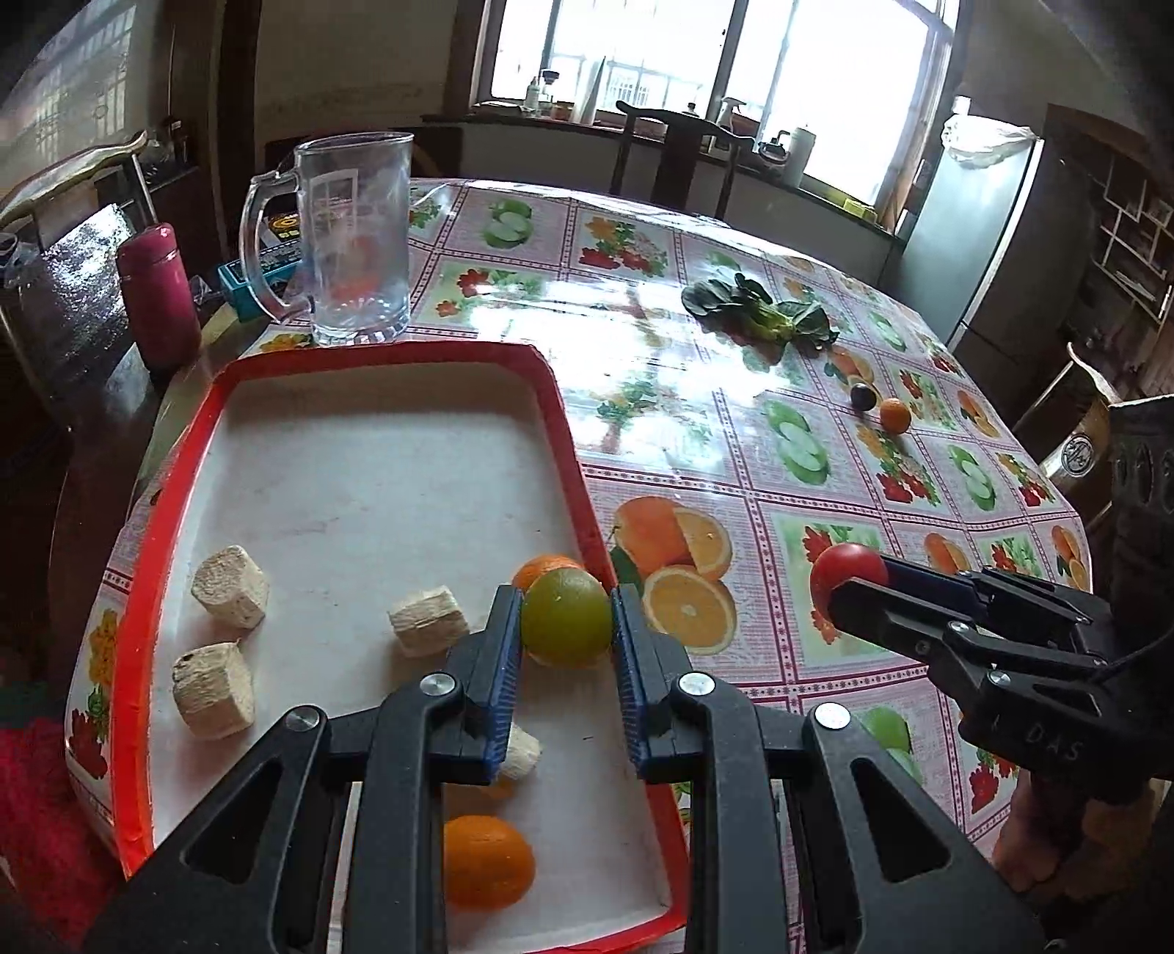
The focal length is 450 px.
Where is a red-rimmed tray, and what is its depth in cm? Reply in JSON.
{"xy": [176, 471], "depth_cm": 16.6}
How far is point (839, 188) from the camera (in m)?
1.31
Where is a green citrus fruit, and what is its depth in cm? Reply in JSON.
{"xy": [566, 614], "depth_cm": 11.0}
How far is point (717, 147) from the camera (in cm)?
117.9
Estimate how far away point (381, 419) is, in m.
0.25
